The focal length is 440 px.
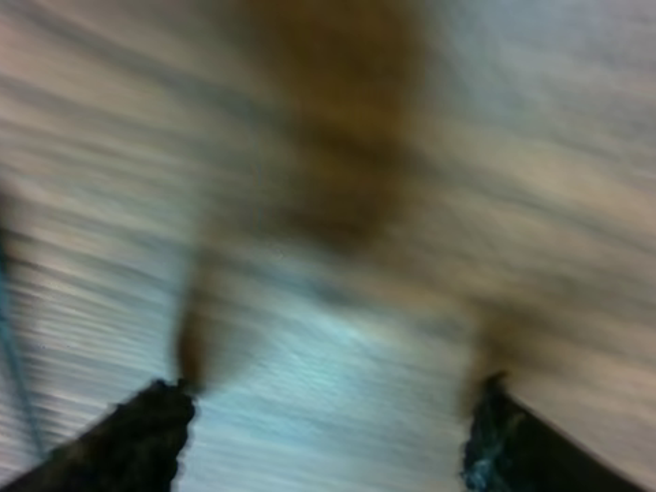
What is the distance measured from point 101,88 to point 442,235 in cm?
6.7

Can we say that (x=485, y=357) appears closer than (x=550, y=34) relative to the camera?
No

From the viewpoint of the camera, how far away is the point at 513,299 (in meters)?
0.090

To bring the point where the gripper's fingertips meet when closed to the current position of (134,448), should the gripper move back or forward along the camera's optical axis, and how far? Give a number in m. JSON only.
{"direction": "back", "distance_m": 0.025}

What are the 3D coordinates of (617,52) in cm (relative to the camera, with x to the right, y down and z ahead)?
(4.7, -3.1, 7.0)

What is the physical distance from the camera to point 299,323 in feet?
0.310

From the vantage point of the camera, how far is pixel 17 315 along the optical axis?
0.098m

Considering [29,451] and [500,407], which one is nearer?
[500,407]

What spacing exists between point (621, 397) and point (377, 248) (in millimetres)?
66

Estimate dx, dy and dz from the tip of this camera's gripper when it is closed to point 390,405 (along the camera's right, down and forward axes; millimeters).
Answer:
(13, 2, 7)

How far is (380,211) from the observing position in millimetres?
83

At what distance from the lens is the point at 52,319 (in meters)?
0.097

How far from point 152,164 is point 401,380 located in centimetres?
6.9

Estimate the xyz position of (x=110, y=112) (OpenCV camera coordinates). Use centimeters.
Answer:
(-3.9, -2.4, 7.9)

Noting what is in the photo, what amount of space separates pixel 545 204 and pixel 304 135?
0.152 ft

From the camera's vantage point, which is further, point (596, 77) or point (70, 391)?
point (70, 391)

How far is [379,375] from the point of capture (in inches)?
3.89

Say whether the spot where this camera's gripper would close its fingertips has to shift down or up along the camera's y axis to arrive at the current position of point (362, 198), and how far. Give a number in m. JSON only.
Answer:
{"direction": "up", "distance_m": 0.043}

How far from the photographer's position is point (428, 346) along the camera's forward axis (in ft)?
0.312

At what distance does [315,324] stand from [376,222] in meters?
0.026

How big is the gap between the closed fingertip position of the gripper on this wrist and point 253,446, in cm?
2.9

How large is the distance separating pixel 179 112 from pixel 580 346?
0.093m

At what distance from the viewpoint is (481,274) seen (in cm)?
8.8

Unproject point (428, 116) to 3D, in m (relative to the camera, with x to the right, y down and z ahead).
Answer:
(0.017, -0.022, 0.076)

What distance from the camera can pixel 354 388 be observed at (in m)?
0.101
